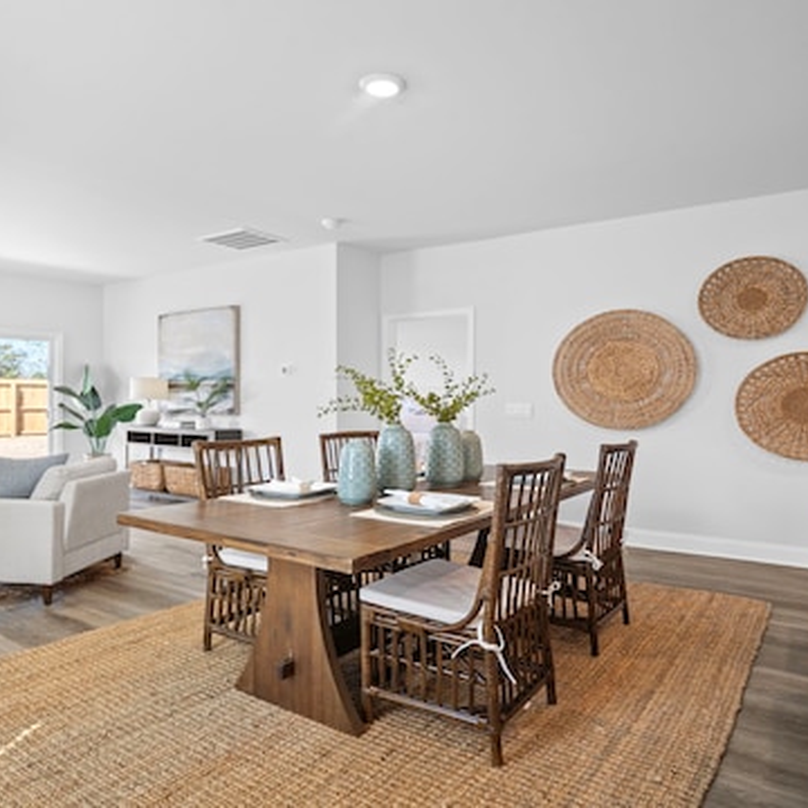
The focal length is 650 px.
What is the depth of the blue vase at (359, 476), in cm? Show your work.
Edge pixels: (357, 438), (357, 507)
Actual size ≈ 26.8 cm
Size in pixels = 507 - 438 = 69 px
Distance from the camera = focal length · actual size / size in pixels = 650 · 26.8 / 69 = 252.5 cm
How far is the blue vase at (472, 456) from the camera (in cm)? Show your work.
Edge pixels: (470, 429), (475, 482)
Actual size ≈ 25.1 cm
Size in pixels = √((475 - 470)² + (482 - 429)²) = 53 px
Distance from the camera = focal length · actual size / size in pixels = 650 · 25.1 / 53 = 307.8 cm
